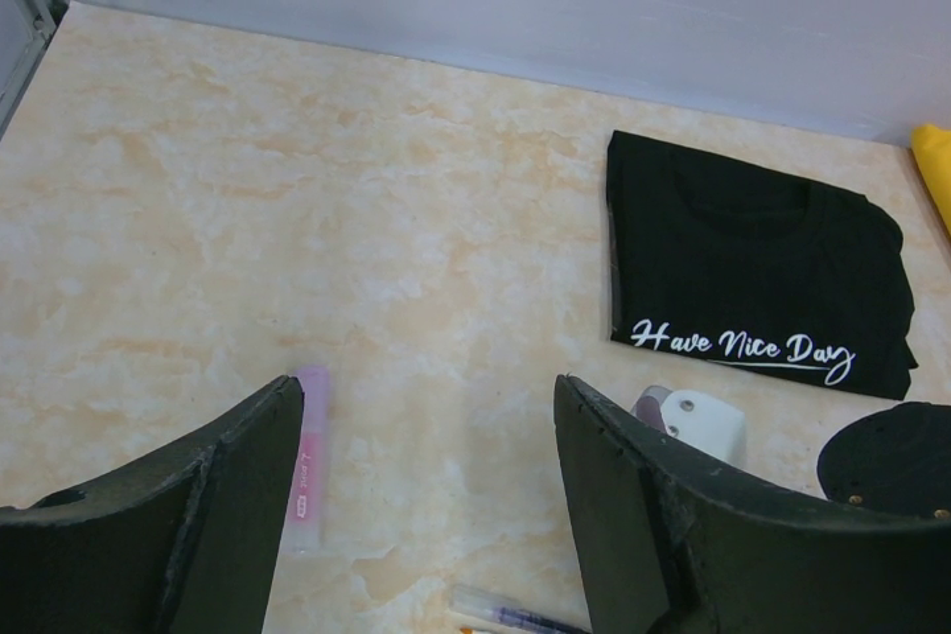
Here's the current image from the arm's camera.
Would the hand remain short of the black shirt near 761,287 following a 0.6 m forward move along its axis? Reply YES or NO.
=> NO.
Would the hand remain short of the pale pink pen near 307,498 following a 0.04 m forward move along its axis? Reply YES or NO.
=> YES.
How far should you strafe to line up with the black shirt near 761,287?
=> Right 10.7 in.
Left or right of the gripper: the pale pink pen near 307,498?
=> Left.
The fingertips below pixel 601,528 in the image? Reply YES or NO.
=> NO.
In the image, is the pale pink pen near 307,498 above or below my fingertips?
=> Below.
